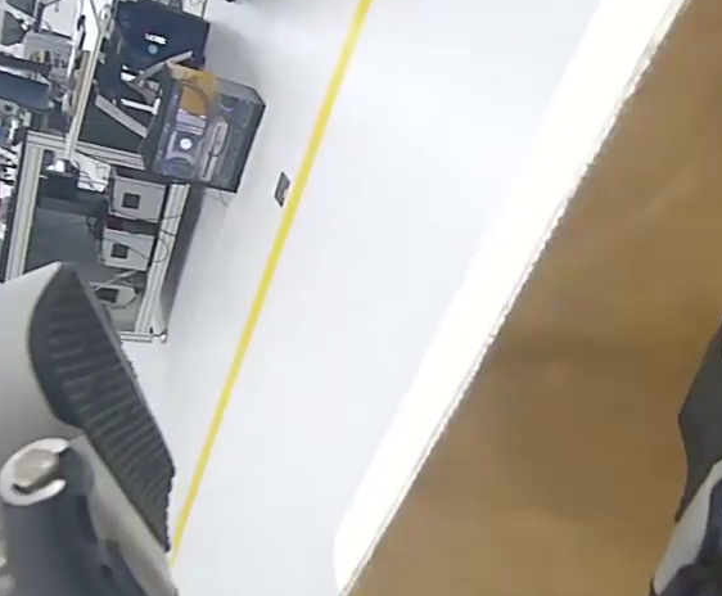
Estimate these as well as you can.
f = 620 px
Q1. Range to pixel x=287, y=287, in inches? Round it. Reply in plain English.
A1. The estimated depth of pixel x=287, y=287 from the camera is 94 inches.

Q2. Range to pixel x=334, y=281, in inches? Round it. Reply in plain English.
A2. The estimated depth of pixel x=334, y=281 from the camera is 82 inches.

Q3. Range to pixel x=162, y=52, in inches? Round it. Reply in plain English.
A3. The estimated depth of pixel x=162, y=52 from the camera is 143 inches.

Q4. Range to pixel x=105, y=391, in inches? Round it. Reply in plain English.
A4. The estimated depth of pixel x=105, y=391 from the camera is 4 inches.

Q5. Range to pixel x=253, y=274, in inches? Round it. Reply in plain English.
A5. The estimated depth of pixel x=253, y=274 from the camera is 106 inches.

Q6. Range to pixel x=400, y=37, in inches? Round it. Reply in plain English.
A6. The estimated depth of pixel x=400, y=37 from the camera is 74 inches.

